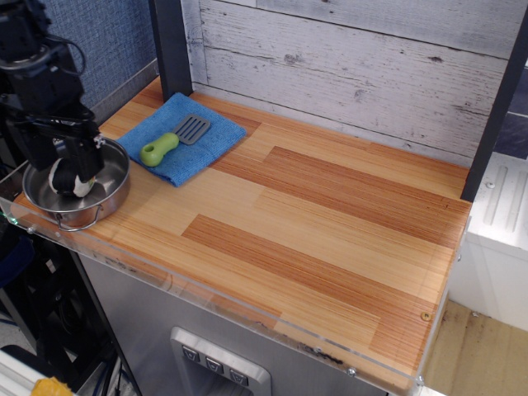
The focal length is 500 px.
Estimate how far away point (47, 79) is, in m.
0.398
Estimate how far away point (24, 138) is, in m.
0.439
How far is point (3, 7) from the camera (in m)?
0.376
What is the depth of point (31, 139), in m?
0.446
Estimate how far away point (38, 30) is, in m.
0.378
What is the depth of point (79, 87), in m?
0.430
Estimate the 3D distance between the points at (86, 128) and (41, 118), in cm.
3.8
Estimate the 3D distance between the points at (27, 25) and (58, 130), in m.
0.087
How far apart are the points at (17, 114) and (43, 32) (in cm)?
8.8
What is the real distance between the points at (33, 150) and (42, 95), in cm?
7.3
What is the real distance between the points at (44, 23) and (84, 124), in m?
0.082
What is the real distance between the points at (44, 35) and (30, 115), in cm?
6.7
